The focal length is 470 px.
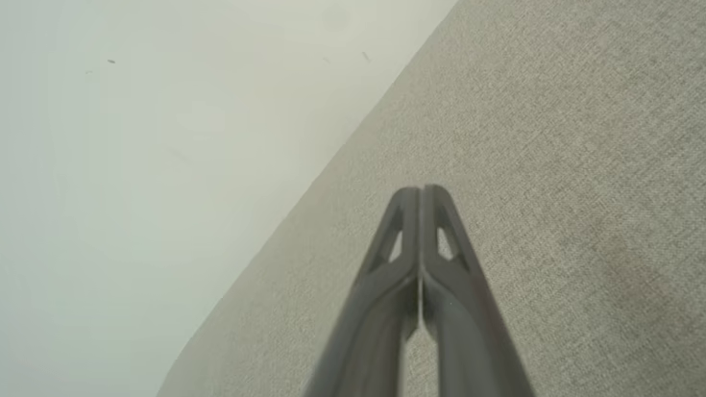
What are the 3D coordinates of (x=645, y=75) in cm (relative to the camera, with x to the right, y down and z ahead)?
(12.3, -5.2, 18.0)

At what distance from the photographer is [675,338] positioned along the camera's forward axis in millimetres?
127

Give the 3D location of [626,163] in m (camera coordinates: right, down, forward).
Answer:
(0.106, -0.013, 0.168)

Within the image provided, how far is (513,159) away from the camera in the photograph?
0.232 meters

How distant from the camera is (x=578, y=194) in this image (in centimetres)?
18.2

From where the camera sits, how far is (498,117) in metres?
0.261

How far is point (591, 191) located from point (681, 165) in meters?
0.036

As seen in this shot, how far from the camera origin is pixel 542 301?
173 millimetres

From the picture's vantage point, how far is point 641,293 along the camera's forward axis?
14.1cm

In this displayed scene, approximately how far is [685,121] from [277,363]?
0.297 m

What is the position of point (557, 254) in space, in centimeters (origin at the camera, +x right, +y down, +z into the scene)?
(8.1, 2.2, 17.7)

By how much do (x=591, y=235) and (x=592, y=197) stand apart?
0.017 meters

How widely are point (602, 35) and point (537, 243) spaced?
11.5cm

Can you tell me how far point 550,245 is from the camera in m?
0.182

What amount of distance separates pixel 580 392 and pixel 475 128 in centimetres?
16.7

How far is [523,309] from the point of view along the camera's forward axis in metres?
0.180

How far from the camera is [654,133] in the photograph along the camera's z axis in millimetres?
163

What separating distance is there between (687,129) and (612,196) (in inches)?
1.41
